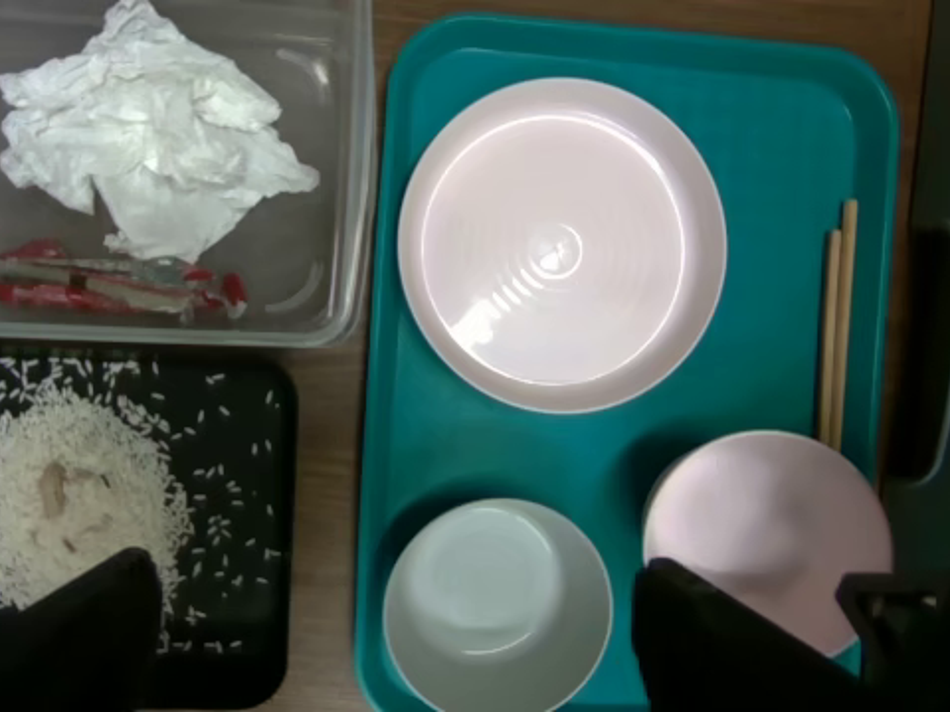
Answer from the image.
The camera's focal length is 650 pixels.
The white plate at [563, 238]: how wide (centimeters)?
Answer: 18.7 cm
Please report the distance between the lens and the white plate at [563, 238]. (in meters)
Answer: 0.376 m
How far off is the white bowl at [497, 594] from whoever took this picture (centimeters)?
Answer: 37.6 cm
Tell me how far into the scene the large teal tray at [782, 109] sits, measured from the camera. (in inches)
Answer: 15.3 in
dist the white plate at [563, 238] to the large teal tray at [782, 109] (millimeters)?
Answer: 160 mm
